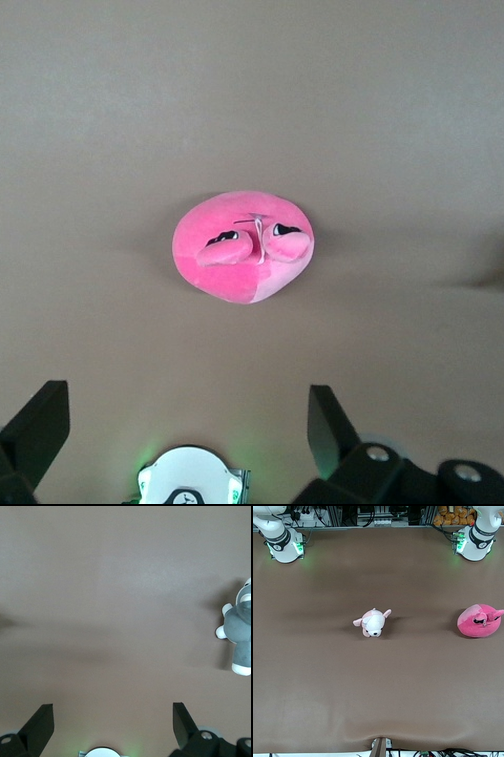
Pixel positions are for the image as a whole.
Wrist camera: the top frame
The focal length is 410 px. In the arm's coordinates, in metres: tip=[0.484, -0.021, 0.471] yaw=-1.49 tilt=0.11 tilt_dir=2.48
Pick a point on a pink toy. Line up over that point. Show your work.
Pink toy: at (242, 245)
Going straight down, the gripper lands at: (225, 263)
Gap right in the image ≈ 0.021 m
Gap up in the image ≈ 0.026 m
Image right, in the arm's axes = (cos(yaw), sin(yaw)) = (cos(-1.49), sin(-1.49)) = (0.081, -0.997)
Image up, in the arm's axes = (-sin(yaw), cos(yaw)) = (0.997, 0.081)
Move = gap right * image right + gap up * image up = 0.021 * (0.081, -0.997) + 0.026 * (0.997, 0.081) = (0.028, -0.019) m
Goal = tip + move = (0.484, -0.021) + (0.028, -0.019) = (0.512, -0.040) m
Length of the move = sqrt(0.028^2 + (-0.019)^2) = 0.034 m
Already lined up (within 0.02 m)? 0.034 >= 0.02, so no
